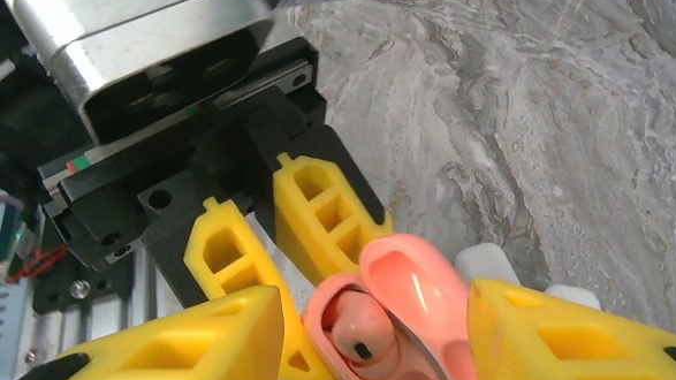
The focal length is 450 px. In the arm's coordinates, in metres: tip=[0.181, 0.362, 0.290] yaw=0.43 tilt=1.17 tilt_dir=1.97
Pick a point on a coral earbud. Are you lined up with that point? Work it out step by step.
Coral earbud: pixel (364, 339)
Going straight down, the gripper lands at: (369, 341)
Gap right in the image ≈ -0.002 m
Gap up in the image ≈ 0.001 m
Image right, in the arm's axes = (cos(yaw), sin(yaw)) = (cos(0.43), sin(0.43)) = (0.909, 0.417)
Image up, in the arm's axes = (-sin(yaw), cos(yaw)) = (-0.417, 0.909)
Move = gap right × image right + gap up × image up = -0.002 × (0.909, 0.417) + 0.001 × (-0.417, 0.909) = (-0.002, 0.000) m
Goal = tip + move = (0.181, 0.362) + (-0.002, 0.000) = (0.179, 0.362) m
Distance to move = √((-0.002)² + 0.000²) = 0.002 m
Lined up (within 0.02 m)? 0.002 < 0.02, so yes
